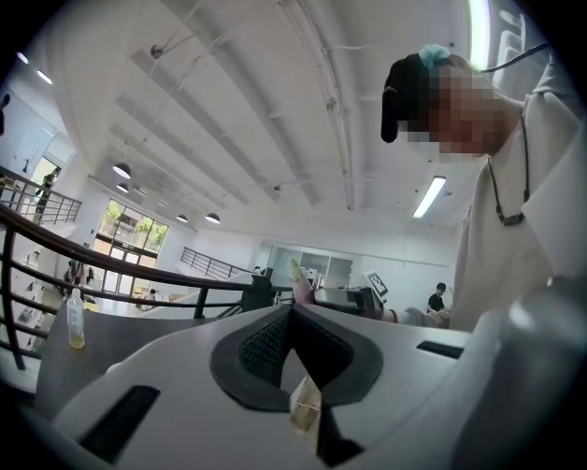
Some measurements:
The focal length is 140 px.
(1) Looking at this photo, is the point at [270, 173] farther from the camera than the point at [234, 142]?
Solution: Yes
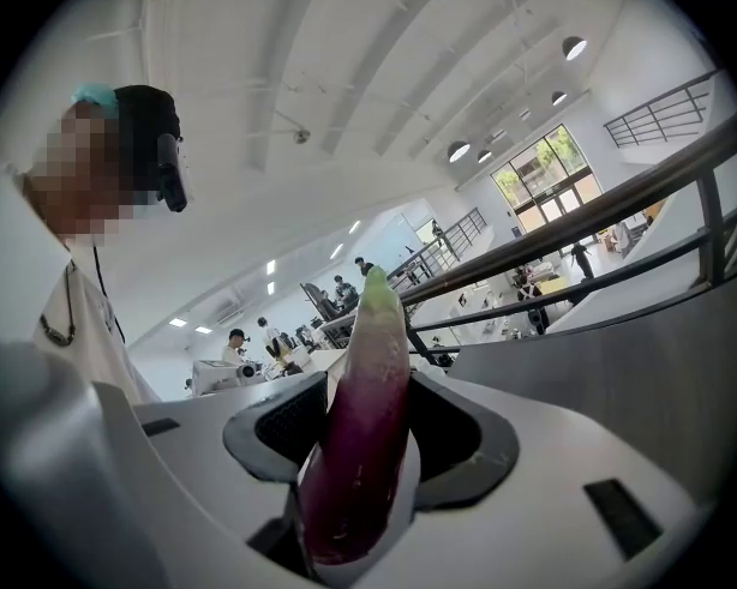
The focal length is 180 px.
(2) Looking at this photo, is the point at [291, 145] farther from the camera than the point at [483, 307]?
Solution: No
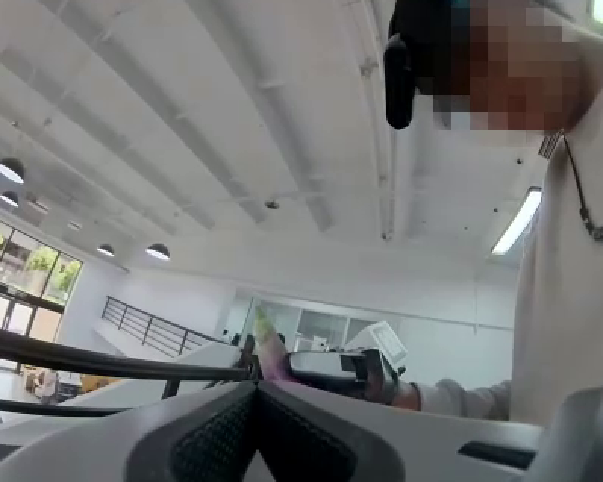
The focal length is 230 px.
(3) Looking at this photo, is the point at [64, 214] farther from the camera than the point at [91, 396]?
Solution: Yes
